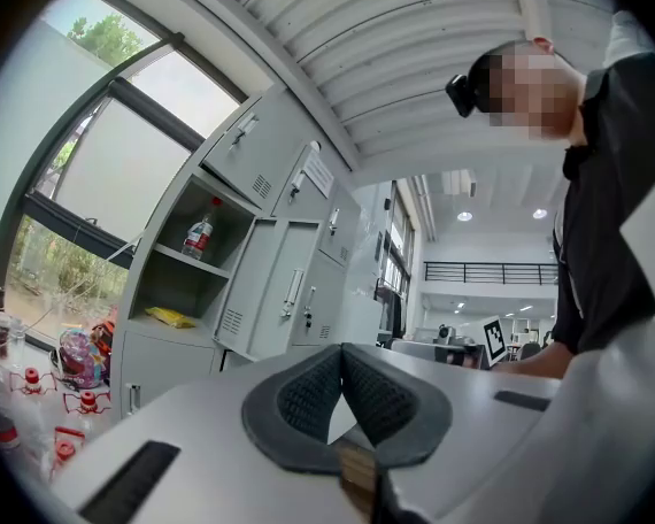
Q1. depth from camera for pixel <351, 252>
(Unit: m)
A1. Roughly 1.068 metres from the viewpoint.

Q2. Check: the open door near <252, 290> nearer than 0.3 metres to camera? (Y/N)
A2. N

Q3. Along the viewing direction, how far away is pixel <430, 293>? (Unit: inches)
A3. Estimated at 217.3 inches.

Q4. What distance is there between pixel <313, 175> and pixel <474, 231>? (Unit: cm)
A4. The distance is about 682.7 centimetres.

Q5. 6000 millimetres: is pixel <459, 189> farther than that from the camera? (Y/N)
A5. N

